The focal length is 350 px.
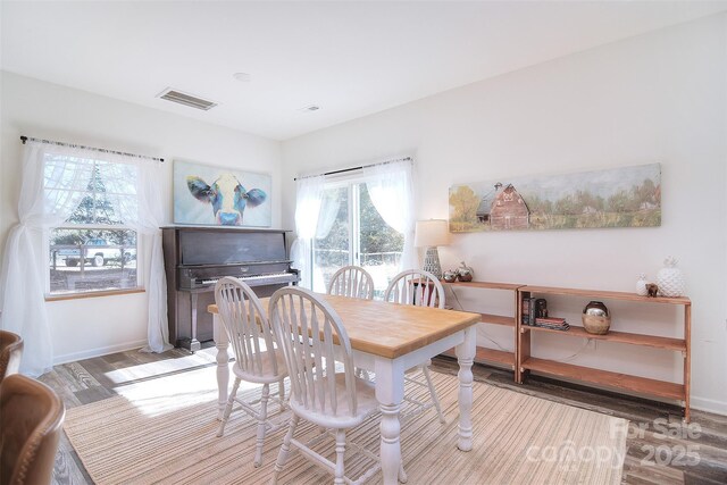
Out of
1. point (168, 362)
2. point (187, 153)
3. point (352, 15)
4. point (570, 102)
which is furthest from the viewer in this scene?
point (187, 153)

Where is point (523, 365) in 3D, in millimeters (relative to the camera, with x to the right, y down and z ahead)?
(1300, 999, 2875)

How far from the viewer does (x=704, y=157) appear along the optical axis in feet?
7.85

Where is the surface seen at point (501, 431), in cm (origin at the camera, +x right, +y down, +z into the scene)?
(85, 116, 217)

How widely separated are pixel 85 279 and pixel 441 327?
367 cm

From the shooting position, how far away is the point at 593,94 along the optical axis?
278 cm

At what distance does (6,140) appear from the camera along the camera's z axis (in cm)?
309

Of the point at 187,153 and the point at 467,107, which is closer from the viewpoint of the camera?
the point at 467,107

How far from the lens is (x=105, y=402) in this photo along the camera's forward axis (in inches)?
102

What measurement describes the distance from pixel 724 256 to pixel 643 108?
115 centimetres

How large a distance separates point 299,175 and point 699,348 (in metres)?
4.46

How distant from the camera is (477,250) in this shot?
3.38m

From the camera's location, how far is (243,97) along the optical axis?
3691 millimetres

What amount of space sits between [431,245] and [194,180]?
2958 mm

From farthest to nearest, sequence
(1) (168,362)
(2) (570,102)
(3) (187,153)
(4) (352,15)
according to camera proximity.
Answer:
(3) (187,153) → (1) (168,362) → (2) (570,102) → (4) (352,15)

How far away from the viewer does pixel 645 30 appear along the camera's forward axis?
8.41ft

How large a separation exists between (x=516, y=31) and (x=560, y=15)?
0.93ft

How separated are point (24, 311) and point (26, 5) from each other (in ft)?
7.88

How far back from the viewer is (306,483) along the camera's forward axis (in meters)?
1.72

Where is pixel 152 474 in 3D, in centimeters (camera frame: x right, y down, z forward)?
(-107, 118, 179)

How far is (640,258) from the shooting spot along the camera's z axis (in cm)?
260

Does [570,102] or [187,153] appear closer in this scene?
[570,102]
